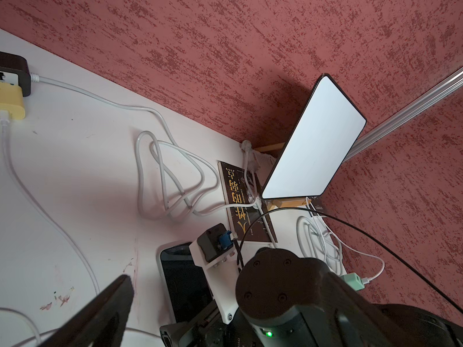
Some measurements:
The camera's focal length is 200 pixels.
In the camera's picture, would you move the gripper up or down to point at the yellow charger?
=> up
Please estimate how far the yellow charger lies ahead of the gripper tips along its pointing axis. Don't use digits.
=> twenty-three centimetres
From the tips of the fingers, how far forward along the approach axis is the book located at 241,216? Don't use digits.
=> thirty-one centimetres
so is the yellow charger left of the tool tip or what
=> yes
